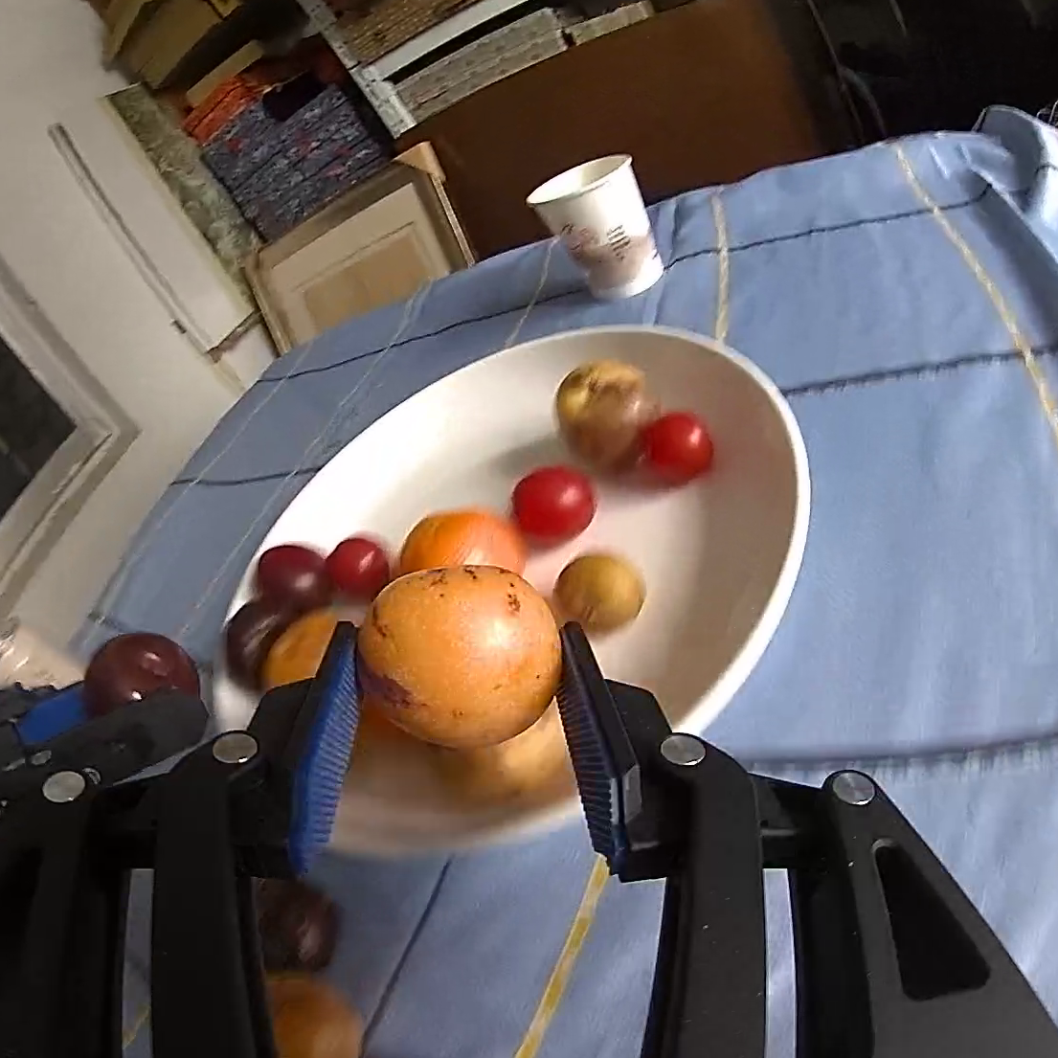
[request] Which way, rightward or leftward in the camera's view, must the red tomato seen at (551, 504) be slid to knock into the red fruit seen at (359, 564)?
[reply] leftward
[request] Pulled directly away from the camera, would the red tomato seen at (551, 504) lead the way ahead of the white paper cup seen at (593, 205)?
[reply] no
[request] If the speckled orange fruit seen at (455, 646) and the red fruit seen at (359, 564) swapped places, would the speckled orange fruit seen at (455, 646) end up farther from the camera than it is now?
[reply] yes
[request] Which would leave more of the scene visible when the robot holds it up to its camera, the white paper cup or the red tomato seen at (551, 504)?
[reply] the red tomato
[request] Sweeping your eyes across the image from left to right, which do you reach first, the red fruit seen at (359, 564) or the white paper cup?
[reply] the red fruit
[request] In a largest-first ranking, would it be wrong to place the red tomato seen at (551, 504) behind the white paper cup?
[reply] no
